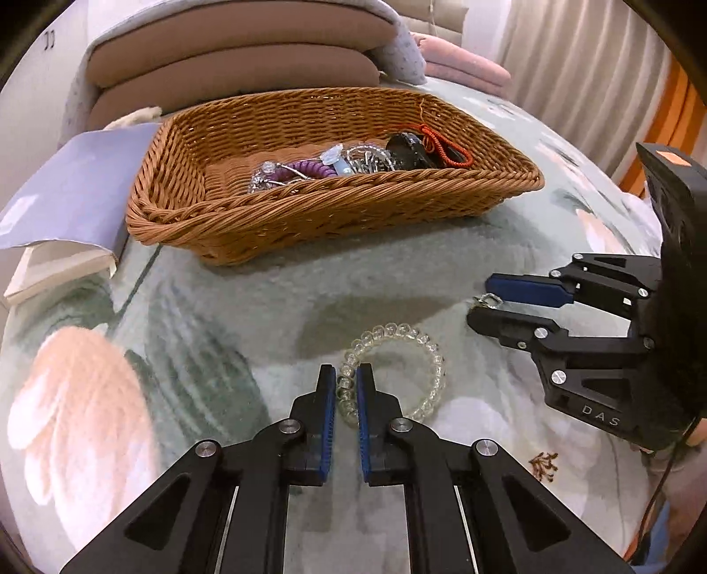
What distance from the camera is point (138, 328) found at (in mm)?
123

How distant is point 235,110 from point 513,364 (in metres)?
0.30

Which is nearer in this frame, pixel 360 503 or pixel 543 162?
pixel 360 503

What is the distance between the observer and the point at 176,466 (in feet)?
0.18

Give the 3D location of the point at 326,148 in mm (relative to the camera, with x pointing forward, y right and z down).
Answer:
(229, -20, -145)

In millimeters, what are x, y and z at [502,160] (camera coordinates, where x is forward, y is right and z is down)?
(195, 140, -128)

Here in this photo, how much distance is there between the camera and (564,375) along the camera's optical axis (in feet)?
0.28

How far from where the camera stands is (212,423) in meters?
0.10

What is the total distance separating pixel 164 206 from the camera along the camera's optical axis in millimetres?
117

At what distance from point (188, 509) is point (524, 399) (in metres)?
0.17

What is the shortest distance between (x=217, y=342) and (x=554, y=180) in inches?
21.01

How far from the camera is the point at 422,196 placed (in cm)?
12.3

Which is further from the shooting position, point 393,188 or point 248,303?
point 248,303

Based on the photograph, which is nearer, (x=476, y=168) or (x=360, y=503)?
(x=360, y=503)

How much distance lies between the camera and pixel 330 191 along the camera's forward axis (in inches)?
4.20

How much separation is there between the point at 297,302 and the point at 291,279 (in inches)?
0.64

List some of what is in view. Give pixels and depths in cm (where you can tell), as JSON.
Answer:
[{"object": "purple coil", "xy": [302, 167], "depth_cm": 17.8}, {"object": "wicker basket", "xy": [309, 217]}, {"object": "clear beaded bracelet", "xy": [400, 369]}, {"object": "lilac book", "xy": [66, 194]}]

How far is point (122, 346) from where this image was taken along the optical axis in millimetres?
115
